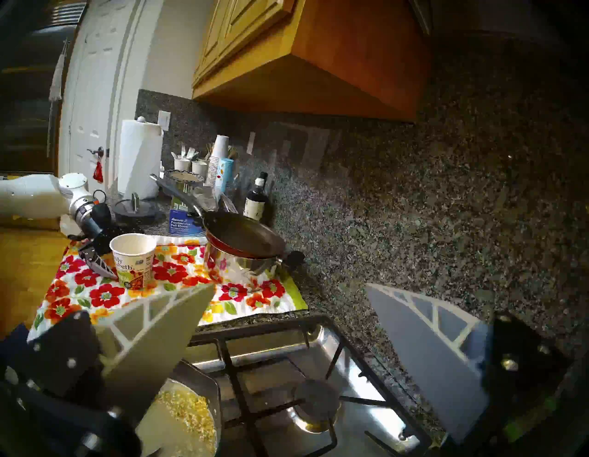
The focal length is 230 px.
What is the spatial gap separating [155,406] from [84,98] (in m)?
2.06

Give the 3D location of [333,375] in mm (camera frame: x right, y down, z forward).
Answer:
(75, 261, 366)

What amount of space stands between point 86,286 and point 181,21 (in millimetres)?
1528

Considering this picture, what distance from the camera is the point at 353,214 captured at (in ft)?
1.72

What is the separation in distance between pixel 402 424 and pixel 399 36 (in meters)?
0.63

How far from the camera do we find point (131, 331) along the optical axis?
0.07 meters

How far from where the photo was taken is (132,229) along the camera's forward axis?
0.62 m

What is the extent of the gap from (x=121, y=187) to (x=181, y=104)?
0.74 metres

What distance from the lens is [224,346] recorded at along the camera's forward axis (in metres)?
0.35

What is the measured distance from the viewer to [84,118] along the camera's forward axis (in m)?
1.31

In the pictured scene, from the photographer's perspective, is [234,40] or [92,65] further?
[92,65]

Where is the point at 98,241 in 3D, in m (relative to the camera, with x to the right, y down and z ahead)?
(-0.423, 0.032, 0.437)

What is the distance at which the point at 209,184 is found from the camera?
1073mm

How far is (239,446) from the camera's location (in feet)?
0.73

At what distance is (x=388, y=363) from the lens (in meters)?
0.41

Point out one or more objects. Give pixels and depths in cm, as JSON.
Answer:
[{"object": "oats", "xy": [185, 411], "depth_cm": 19.9}]

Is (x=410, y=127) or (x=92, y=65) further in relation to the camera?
(x=92, y=65)

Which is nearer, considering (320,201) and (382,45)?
(382,45)
